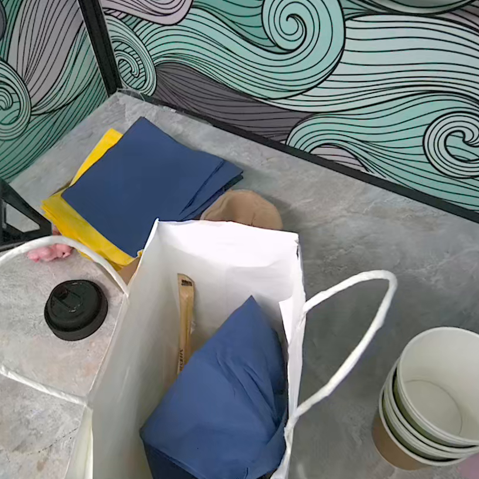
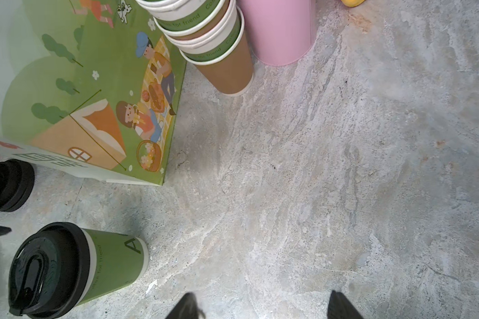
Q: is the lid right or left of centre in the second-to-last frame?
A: left
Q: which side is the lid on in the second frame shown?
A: left
